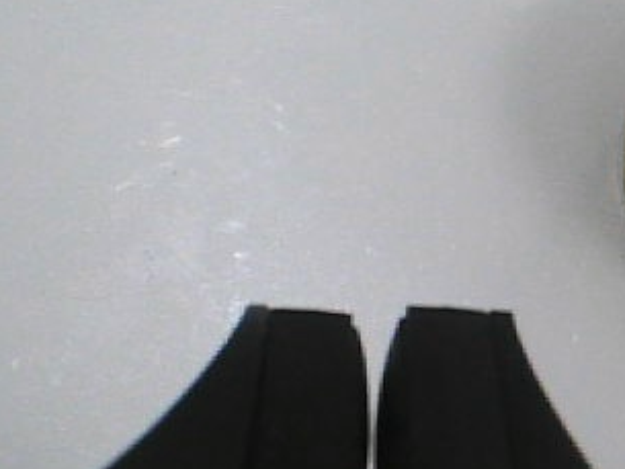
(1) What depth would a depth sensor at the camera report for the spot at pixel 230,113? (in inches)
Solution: 18.7
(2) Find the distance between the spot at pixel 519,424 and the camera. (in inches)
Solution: 3.8
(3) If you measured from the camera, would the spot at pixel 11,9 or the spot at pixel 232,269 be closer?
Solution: spot at pixel 232,269
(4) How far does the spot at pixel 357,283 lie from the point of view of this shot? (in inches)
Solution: 16.3
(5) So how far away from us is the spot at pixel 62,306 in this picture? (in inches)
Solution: 16.1
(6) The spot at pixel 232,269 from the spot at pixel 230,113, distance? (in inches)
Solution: 3.6
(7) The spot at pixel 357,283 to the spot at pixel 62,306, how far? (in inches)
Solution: 4.6
